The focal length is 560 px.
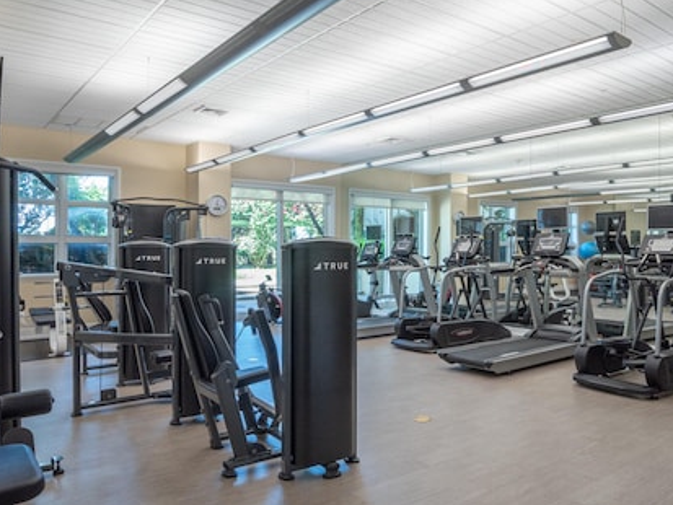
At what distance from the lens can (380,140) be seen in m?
10.4

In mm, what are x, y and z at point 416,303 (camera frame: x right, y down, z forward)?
(1674, 1049, 11469)

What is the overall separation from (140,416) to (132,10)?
3468mm

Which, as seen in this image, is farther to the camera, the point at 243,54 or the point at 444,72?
the point at 444,72

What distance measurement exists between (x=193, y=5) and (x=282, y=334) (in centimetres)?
314

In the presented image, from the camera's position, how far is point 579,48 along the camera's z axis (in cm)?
417

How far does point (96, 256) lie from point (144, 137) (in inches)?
89.4

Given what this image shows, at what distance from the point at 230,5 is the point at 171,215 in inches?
119

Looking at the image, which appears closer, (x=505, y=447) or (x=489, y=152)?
(x=505, y=447)

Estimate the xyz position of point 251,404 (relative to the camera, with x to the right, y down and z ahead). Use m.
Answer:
(-0.56, 1.03, 3.92)

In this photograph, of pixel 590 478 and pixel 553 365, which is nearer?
pixel 590 478

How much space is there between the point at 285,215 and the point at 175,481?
9.41m

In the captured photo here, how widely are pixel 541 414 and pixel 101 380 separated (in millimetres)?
4425

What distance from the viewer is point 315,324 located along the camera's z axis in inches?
131

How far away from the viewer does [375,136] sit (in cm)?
995

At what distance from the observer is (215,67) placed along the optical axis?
14.9 ft

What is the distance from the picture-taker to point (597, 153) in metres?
11.6

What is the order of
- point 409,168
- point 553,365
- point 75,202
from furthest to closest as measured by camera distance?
point 409,168 → point 75,202 → point 553,365

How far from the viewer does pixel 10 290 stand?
365 cm

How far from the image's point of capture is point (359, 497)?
3.07m

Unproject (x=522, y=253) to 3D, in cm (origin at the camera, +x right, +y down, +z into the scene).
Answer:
(316, 1, 917)

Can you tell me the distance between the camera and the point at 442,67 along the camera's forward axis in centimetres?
633

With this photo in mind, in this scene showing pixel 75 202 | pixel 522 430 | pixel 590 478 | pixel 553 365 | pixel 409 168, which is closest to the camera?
pixel 590 478
